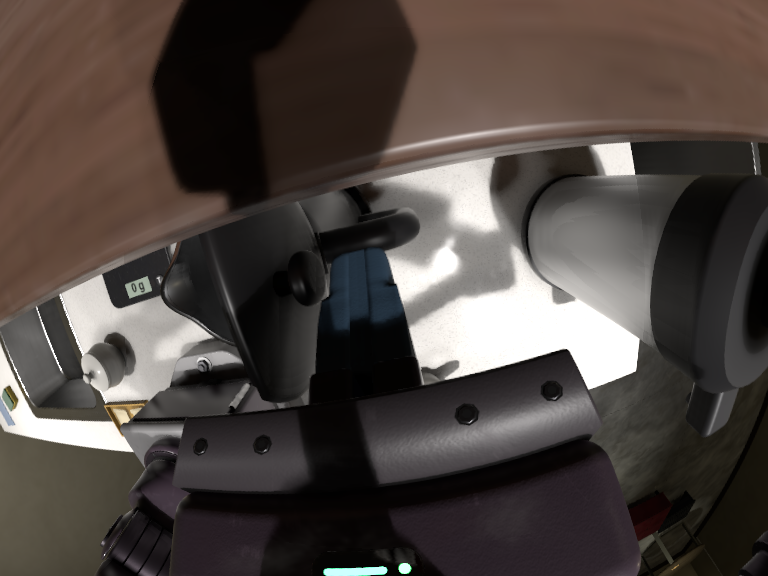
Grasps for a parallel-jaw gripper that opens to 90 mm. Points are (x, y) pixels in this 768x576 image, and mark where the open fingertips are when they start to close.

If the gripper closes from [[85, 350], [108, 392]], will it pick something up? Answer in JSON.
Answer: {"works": true}

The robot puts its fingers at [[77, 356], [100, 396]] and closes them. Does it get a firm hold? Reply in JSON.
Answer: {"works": false, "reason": "misses"}

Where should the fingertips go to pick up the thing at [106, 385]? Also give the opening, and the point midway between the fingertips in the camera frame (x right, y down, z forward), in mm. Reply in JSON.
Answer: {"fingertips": [[85, 349], [111, 391]], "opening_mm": 90, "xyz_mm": [-515, 149, 428]}

